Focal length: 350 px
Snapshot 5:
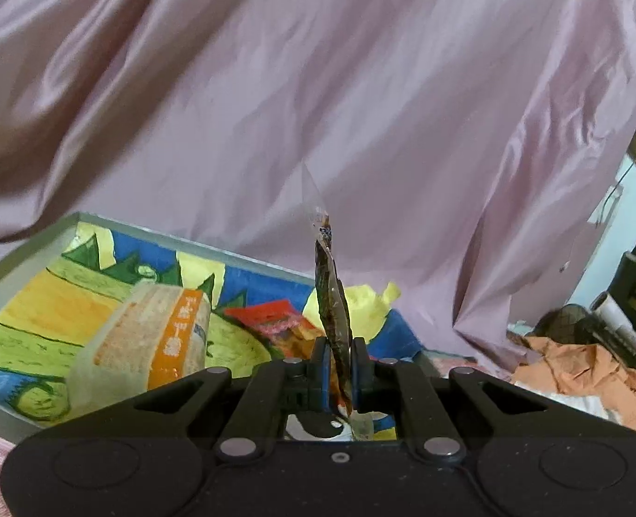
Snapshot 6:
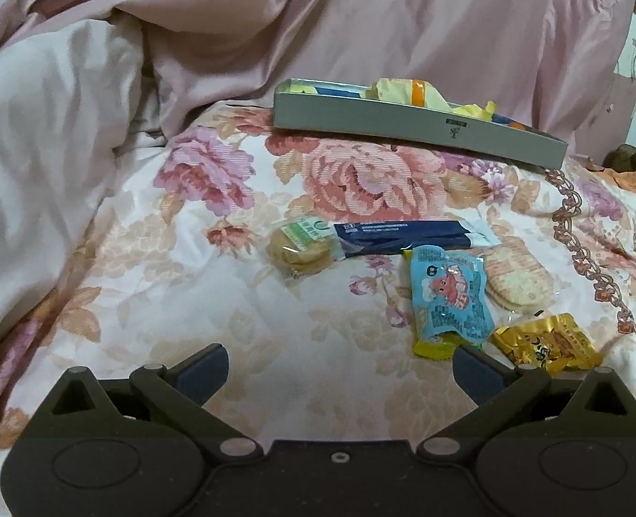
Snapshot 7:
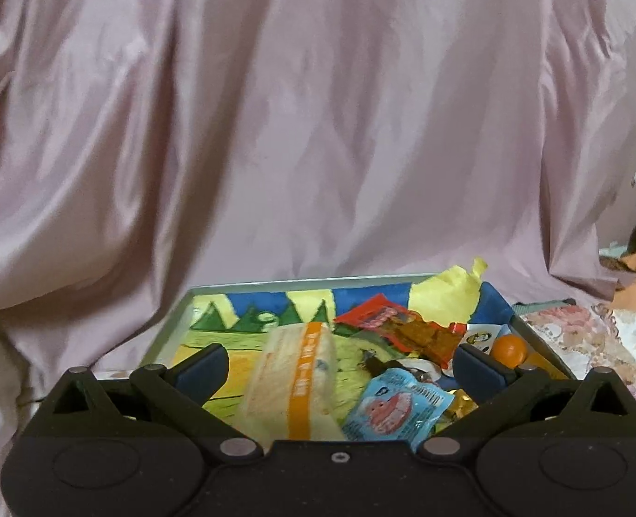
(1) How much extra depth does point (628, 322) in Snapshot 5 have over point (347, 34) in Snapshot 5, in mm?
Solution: 265mm
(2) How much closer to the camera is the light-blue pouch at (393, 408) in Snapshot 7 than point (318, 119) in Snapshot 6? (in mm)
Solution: 83mm
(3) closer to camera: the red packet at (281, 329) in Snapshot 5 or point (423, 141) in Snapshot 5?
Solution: the red packet at (281, 329) in Snapshot 5
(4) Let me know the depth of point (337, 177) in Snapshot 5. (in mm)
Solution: 388mm
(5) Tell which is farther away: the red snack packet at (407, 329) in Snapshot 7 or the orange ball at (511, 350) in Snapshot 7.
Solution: the red snack packet
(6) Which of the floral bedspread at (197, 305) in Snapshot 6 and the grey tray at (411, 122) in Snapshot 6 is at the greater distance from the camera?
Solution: the grey tray
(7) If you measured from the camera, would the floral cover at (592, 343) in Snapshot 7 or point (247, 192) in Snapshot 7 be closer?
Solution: the floral cover at (592, 343) in Snapshot 7
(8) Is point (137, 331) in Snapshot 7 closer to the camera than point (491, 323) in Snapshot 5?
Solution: yep
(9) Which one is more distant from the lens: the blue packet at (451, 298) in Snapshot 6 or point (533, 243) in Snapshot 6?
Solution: point (533, 243) in Snapshot 6
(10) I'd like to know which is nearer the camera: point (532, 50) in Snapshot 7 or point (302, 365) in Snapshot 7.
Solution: point (302, 365) in Snapshot 7
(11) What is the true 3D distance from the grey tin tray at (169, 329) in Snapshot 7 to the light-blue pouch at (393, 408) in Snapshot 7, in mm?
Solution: 236mm
